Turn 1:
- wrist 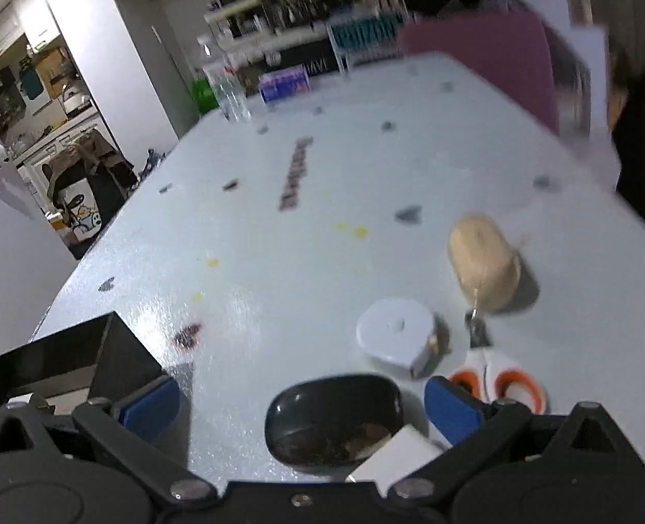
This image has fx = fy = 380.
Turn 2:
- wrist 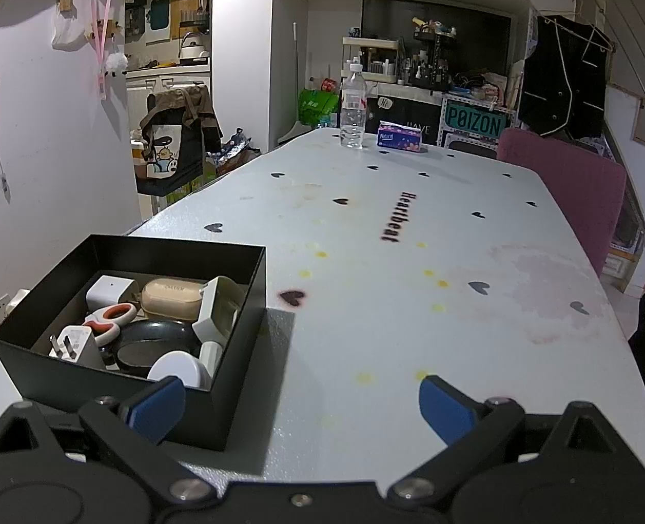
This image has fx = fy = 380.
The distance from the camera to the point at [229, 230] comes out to 52 cm.
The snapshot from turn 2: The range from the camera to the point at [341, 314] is 38 cm.
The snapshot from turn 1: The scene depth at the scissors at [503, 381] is 19 cm.
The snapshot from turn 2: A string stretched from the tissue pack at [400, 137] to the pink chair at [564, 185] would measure 111 cm.
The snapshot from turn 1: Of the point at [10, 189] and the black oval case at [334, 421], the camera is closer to the black oval case at [334, 421].
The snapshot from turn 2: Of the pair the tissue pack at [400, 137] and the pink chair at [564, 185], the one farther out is the pink chair.
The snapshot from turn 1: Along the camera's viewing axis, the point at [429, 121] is 52 cm out.
